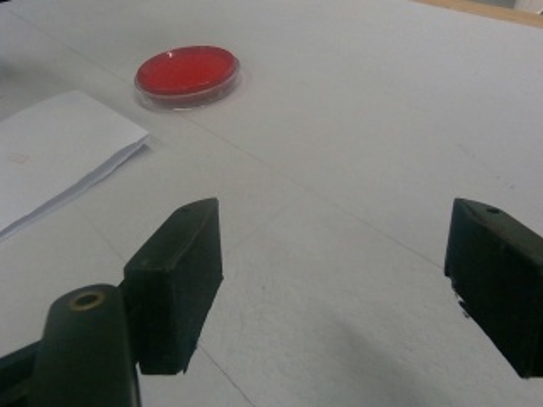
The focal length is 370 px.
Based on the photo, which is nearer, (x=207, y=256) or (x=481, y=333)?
(x=207, y=256)

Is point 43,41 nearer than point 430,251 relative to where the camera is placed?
No

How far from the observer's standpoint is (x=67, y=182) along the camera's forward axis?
215 mm

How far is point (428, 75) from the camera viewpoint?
0.901 feet

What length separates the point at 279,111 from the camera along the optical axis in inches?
10.21

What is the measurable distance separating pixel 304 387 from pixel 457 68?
0.263m

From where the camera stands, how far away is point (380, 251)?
0.545ft

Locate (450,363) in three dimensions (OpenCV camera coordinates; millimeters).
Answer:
(65, 58, 128)

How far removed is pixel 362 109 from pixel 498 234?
0.625ft

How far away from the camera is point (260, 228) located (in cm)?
18.4

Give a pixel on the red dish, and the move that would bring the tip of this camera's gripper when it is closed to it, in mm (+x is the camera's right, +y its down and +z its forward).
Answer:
[187,75], offset (-80, -102, 168)

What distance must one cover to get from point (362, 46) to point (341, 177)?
0.574ft

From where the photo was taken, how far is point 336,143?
22.7cm

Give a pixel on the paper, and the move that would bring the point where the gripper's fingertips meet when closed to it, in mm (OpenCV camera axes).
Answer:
[27,170], offset (-161, -26, 117)

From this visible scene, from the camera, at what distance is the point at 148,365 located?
0.235 feet

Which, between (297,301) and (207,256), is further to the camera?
(297,301)

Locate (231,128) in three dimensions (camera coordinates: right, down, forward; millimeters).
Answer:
(-26, -50, 249)

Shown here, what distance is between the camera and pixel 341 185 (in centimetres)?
20.0

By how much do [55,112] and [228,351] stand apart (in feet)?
0.718
